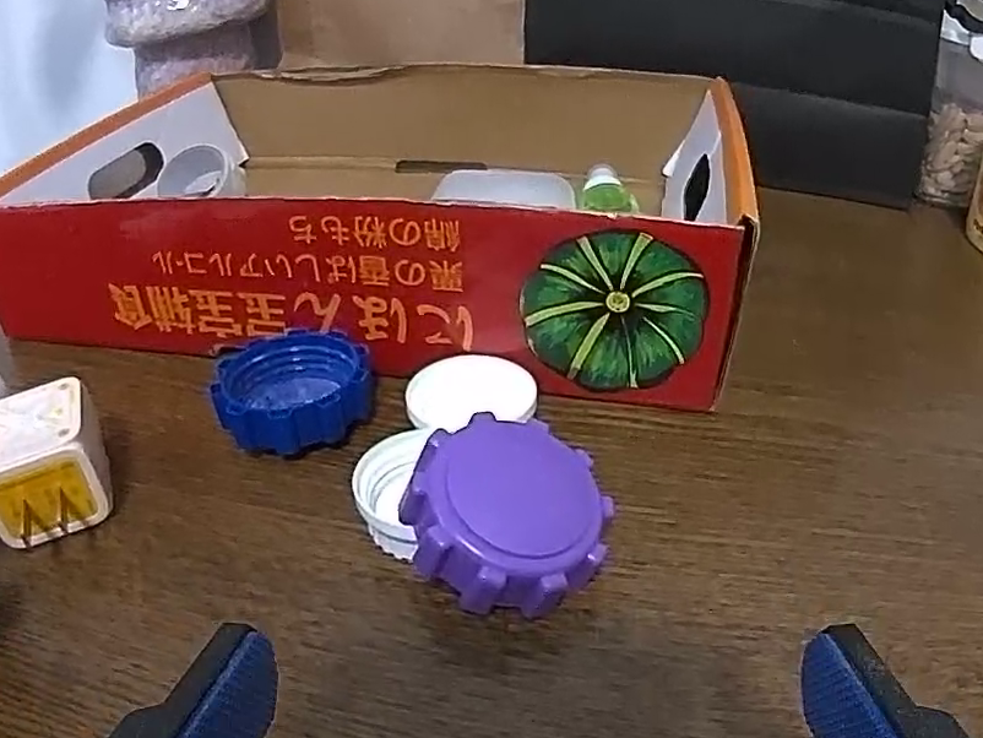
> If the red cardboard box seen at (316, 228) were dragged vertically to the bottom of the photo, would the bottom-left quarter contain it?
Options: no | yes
yes
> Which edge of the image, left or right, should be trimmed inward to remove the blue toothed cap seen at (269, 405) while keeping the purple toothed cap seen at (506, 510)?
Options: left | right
left
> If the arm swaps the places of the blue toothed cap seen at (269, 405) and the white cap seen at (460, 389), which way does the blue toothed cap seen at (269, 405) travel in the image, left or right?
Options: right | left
right
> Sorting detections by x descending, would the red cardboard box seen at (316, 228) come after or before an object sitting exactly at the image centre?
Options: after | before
after
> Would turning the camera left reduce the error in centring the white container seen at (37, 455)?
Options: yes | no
yes
